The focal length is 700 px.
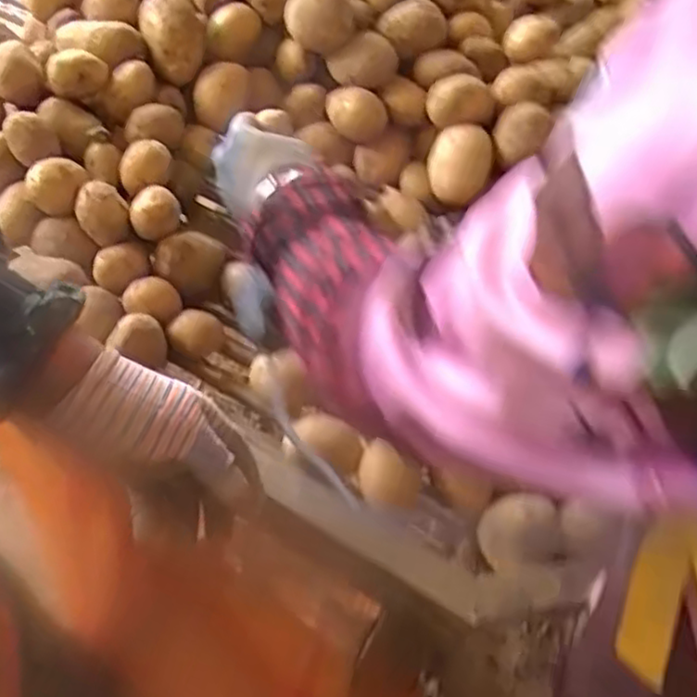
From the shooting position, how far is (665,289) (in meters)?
0.185

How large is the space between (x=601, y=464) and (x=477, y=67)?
59.8 cm

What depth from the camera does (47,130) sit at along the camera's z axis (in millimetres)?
620

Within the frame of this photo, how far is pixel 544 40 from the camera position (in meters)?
0.743

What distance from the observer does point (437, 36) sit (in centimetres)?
73.1

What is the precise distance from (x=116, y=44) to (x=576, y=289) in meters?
0.627

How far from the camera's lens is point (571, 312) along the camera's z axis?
216 mm

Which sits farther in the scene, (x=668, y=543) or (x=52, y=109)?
(x=52, y=109)

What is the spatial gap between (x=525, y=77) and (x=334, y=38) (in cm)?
20.0

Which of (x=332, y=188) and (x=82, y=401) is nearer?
(x=82, y=401)

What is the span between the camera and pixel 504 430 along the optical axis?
0.266m

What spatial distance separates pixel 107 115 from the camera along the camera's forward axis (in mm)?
692

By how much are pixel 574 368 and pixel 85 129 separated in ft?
1.860

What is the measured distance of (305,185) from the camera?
480 millimetres

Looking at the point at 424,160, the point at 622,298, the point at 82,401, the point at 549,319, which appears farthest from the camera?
the point at 424,160

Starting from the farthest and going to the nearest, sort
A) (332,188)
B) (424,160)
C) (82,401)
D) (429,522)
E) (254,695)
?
(254,695), (424,160), (429,522), (332,188), (82,401)

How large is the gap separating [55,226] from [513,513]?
0.458 m

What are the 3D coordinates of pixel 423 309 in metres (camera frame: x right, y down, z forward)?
(0.032, -0.017, 0.300)

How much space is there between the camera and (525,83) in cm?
70.7

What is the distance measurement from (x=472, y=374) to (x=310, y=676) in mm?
678

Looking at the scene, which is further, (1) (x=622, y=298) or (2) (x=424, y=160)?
(2) (x=424, y=160)

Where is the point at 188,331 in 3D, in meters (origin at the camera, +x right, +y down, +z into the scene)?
(-0.140, -0.015, 0.602)

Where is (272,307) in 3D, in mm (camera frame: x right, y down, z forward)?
(-54, -29, 484)
